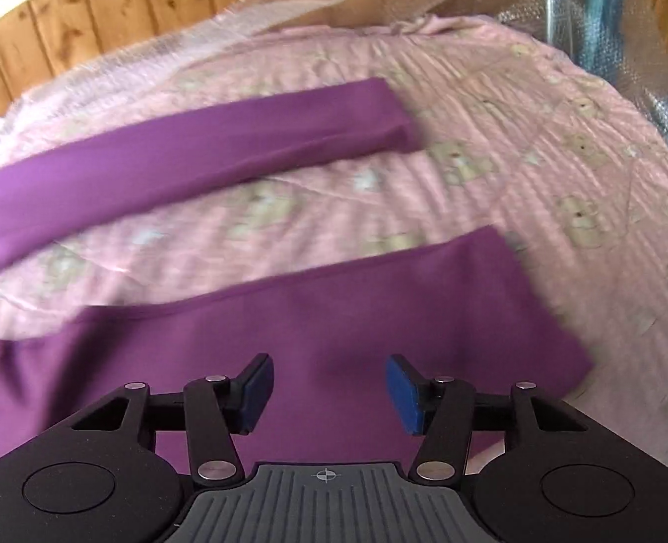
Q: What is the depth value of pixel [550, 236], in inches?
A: 11.3 in
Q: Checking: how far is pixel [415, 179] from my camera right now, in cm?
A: 32.2 cm
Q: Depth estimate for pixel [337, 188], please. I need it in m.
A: 0.310 m
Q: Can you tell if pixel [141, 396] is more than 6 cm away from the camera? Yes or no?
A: yes
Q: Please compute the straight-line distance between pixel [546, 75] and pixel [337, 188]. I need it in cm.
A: 49.9 cm
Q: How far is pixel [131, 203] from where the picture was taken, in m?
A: 0.300 m
